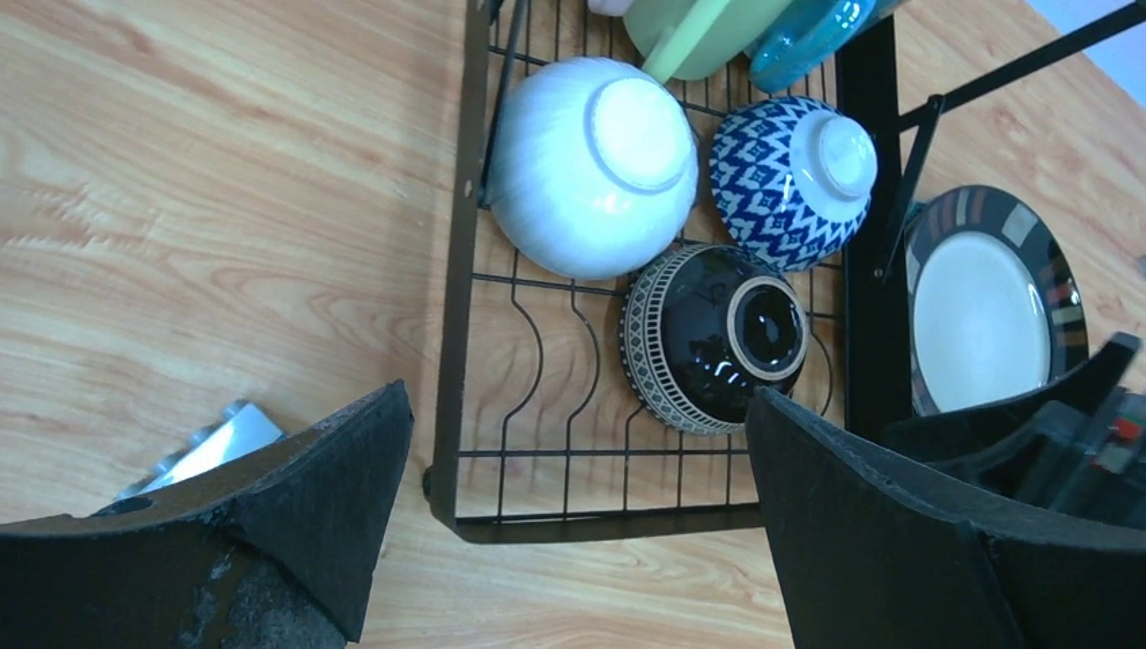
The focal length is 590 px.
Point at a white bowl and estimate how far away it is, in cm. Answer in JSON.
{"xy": [591, 188], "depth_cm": 26.9}
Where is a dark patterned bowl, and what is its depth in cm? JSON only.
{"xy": [714, 321], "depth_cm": 28.8}
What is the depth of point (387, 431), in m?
0.131
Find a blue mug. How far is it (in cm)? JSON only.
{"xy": [802, 33], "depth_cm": 34.7}
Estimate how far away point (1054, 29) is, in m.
0.624
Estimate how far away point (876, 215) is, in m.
0.393
